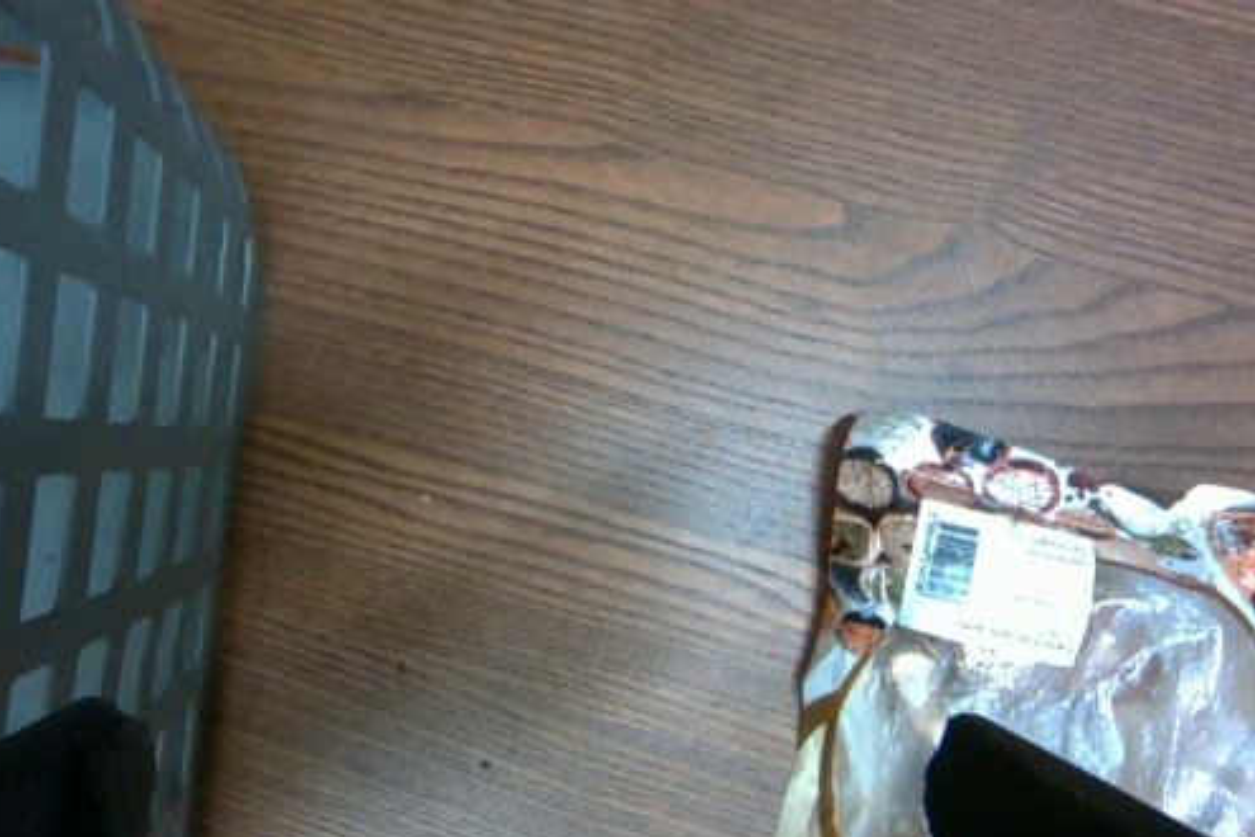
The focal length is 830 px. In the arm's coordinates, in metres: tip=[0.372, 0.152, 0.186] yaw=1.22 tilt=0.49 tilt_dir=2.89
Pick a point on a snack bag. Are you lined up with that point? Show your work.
Snack bag: pixel (1071, 609)
Going straight down, the gripper lands at: (556, 571)
Gap right in the picture ~ 0.154 m
Gap up in the picture ~ -0.004 m
Picture right, in the arm's axes = (cos(yaw), sin(yaw)) = (cos(1.22), sin(1.22)) = (0.344, 0.939)
Picture up, in the arm's axes = (-sin(yaw), cos(yaw)) = (-0.939, 0.344)
Move = gap right * picture right + gap up * picture up = 0.154 * (0.344, 0.939) + (-0.004) * (-0.939, 0.344) = (0.057, 0.143) m
Target = tip + move = (0.372, 0.152) + (0.057, 0.143) = (0.429, 0.295) m
Length of the move = sqrt(0.057**2 + 0.143**2) = 0.154 m
Lined up (within 0.02 m)? 0.154 >= 0.02, so no
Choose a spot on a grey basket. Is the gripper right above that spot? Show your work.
Grey basket: pixel (39, 191)
Going straight down, the gripper lands at: (556, 571)
Gap right in the picture ~ -0.088 m
Gap up in the picture ~ 0.081 m
Picture right, in the arm's axes = (cos(yaw), sin(yaw)) = (cos(1.22), sin(1.22)) = (0.344, 0.939)
Picture up, in the arm's axes = (-sin(yaw), cos(yaw)) = (-0.939, 0.344)
Move = gap right * picture right + gap up * picture up = -0.088 * (0.344, 0.939) + 0.081 * (-0.939, 0.344) = (-0.106, -0.055) m
Target = tip + move = (0.372, 0.152) + (-0.106, -0.055) = (0.266, 0.097) m
Length of the move = sqrt((-0.106)**2 + (-0.055)**2) = 0.119 m
Lined up (within 0.02 m)? 0.119 >= 0.02, so no
